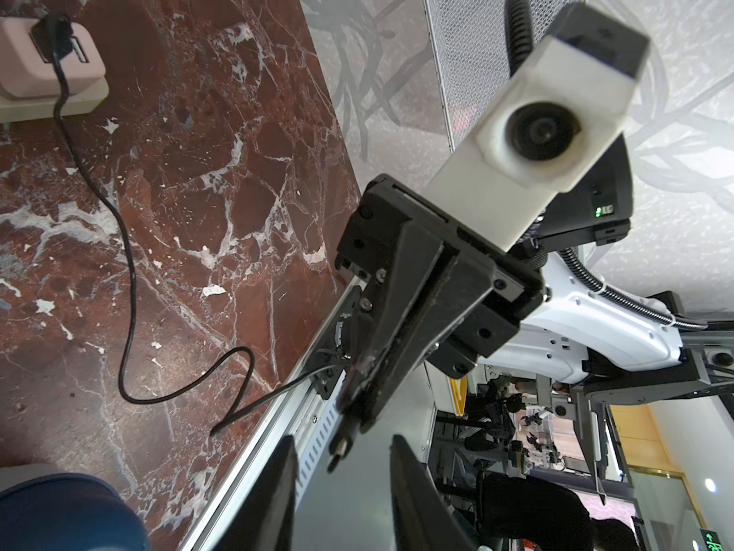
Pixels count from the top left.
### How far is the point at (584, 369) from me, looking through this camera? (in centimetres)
Estimated at 39.8 centimetres.

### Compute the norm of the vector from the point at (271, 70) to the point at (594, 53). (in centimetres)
Roughly 44.4 centimetres in a straight line.

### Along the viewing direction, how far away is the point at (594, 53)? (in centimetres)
About 9.3 centimetres from the camera.

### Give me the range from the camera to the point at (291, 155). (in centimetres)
Depth: 45.1 centimetres.

